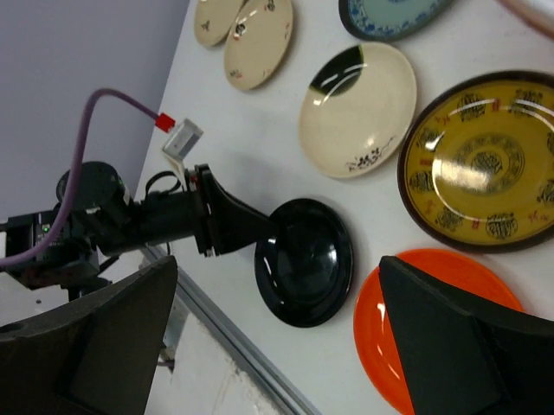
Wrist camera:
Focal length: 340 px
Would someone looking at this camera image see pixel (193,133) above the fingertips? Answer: yes
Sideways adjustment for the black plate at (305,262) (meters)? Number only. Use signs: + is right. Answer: 0.032
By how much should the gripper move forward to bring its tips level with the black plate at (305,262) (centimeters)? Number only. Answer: 14.0
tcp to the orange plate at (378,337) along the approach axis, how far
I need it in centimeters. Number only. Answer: 4.4
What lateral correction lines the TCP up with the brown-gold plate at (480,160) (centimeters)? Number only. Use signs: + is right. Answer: 17.3
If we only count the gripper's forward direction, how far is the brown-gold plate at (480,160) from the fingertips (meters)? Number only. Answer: 0.139
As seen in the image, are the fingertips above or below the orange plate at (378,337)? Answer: above
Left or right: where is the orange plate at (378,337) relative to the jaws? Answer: right
